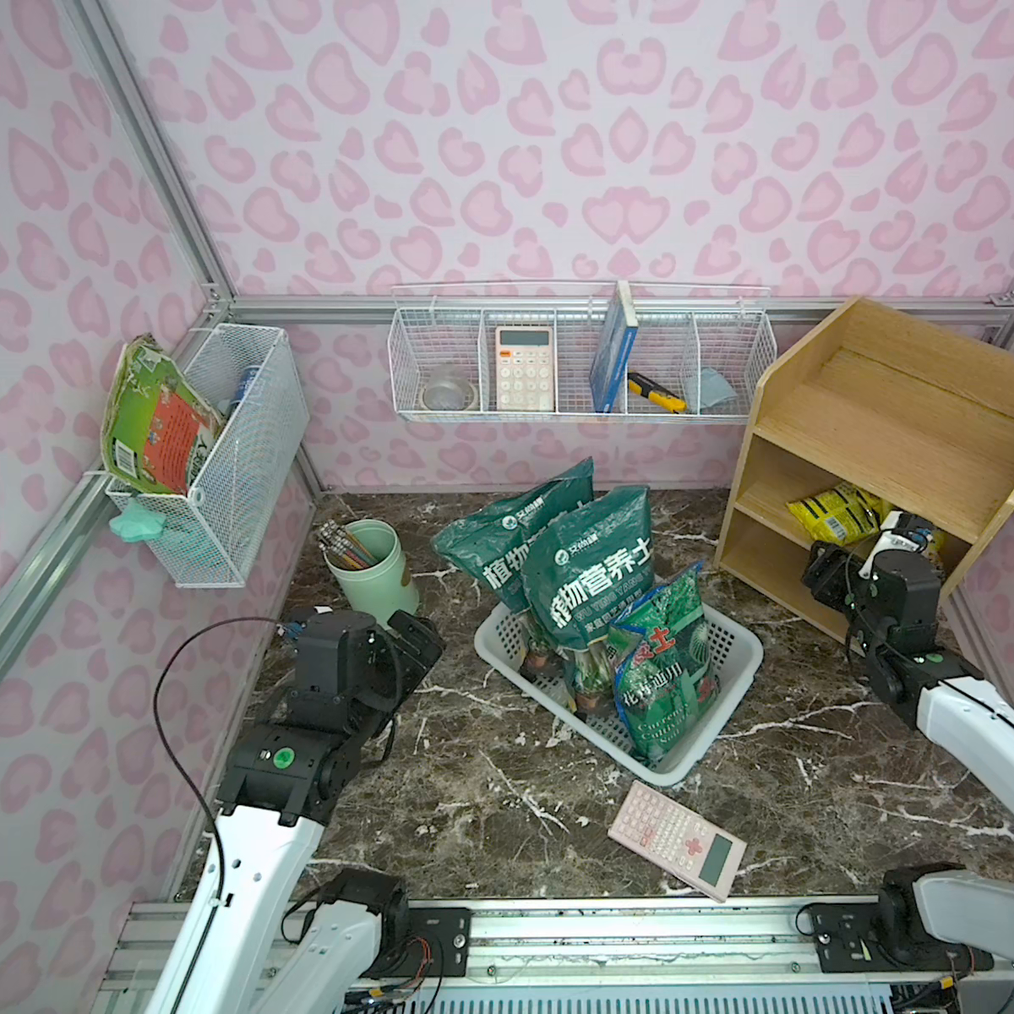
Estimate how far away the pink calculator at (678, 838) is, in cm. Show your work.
Opposite edges: (621, 804), (736, 873)
Actual span: about 16.3 cm
Span in the image = sqrt((736 - 621)^2 + (873 - 804)^2) = 134 px
Focal length: about 630 px
Distance from the camera = focal length * actual span / span in the image = 630 * 16.3 / 134 = 76.6 cm
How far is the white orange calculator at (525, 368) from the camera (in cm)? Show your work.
Opposite edges: (525, 325), (525, 411)
Actual span: about 12.9 cm
Span in the image = 411 - 325 = 86 px
Distance from the camera = focal length * actual span / span in the image = 630 * 12.9 / 86 = 94.5 cm
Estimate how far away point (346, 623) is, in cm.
55.3
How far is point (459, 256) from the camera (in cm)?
93.1
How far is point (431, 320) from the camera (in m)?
0.95
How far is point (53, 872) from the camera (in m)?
0.68
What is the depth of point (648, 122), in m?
0.81
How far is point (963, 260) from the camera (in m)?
0.94
